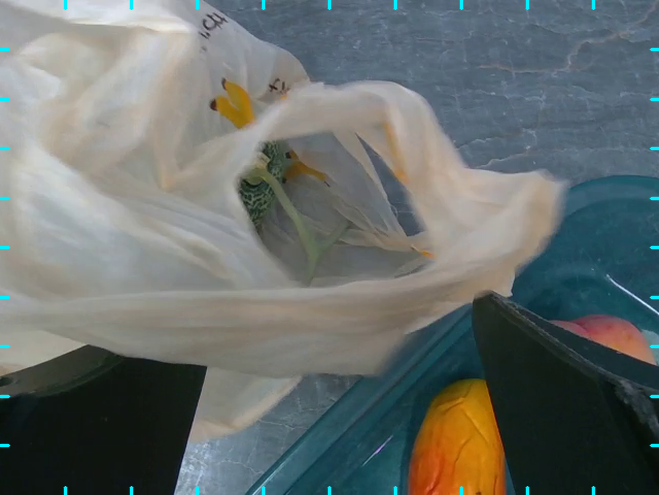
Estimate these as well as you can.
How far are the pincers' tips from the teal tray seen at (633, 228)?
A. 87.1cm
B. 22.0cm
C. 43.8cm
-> B.
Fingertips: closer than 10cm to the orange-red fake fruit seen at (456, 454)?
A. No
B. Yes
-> A.
